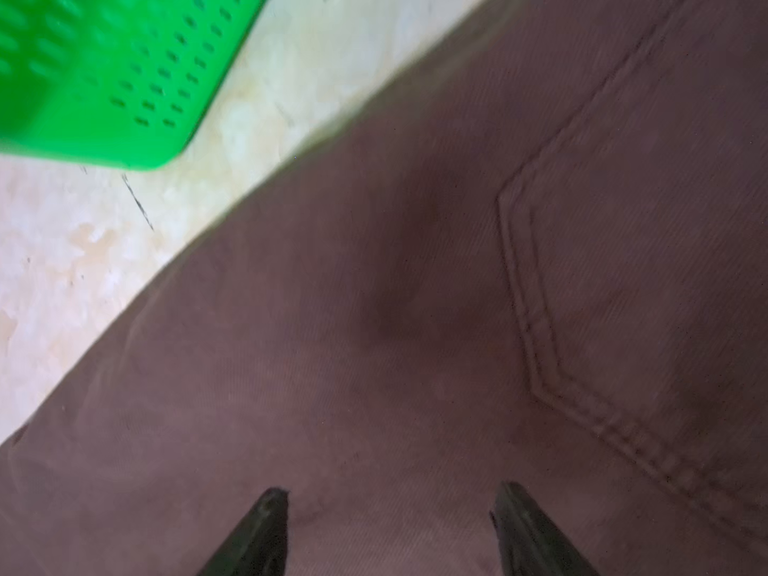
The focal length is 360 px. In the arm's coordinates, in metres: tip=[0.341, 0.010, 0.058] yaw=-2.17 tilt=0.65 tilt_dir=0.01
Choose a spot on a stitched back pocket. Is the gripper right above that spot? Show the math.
Stitched back pocket: at (703, 277)
Spot straight below the gripper: (437, 463)
Offset right in the picture ≈ 0.081 m
Offset up in the picture ≈ 0.062 m
Picture right, in the arm's axes = (cos(yaw), sin(yaw)) = (cos(-2.17), sin(-2.17)) = (-0.564, -0.826)
Picture up, in the arm's axes = (-sin(yaw), cos(yaw)) = (0.826, -0.564)
Move = offset right × picture right + offset up × picture up = 0.081 × (-0.564, -0.826) + 0.062 × (0.826, -0.564) = (0.006, -0.102) m
New position = tip + move = (0.341, 0.010) + (0.006, -0.102) = (0.347, -0.092) m
Length of the move = √(0.006² + (-0.102)²) = 0.102 m
Lined up (within 0.02 m)? 0.102 ≥ 0.02, so no
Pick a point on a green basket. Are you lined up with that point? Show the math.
Green basket: at (68, 83)
Spot straight below the gripper: (437, 463)
Offset right in the picture ≈ -0.118 m
Offset up in the picture ≈ 0.129 m
Picture right, in the arm's axes = (cos(yaw), sin(yaw)) = (cos(-2.17), sin(-2.17)) = (-0.564, -0.826)
Picture up, in the arm's axes = (-sin(yaw), cos(yaw)) = (0.826, -0.564)
Move = offset right × picture right + offset up × picture up = -0.118 × (-0.564, -0.826) + 0.129 × (0.826, -0.564) = (0.173, 0.025) m
New position = tip + move = (0.341, 0.010) + (0.173, 0.025) = (0.514, 0.035) m
Length of the move = √(0.173² + 0.025²) = 0.175 m
Lined up (within 0.02 m)? 0.175 ≥ 0.02, so no
